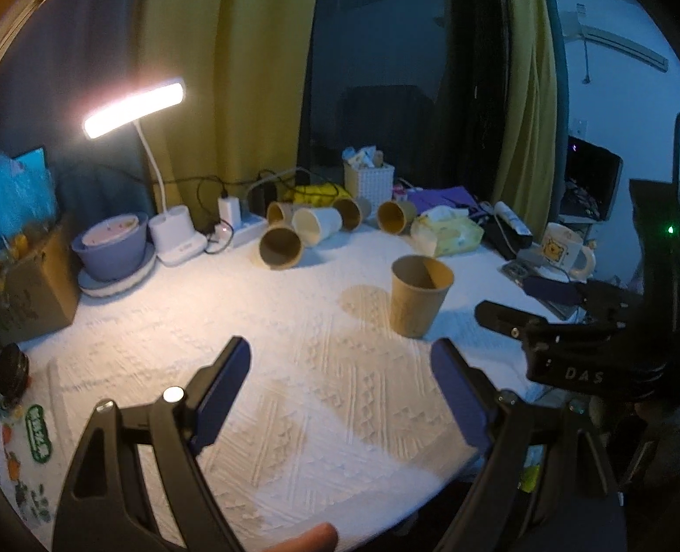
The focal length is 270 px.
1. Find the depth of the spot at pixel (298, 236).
I'd say 41.0 cm.
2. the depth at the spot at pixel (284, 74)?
Estimated at 40.5 cm.
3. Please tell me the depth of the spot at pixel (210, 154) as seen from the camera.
The camera is 44.6 cm from the spot at pixel (210, 154).
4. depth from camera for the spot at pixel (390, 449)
I'd estimate 19.6 cm.
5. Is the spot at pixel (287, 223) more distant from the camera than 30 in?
no
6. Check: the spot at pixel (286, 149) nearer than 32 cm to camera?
no
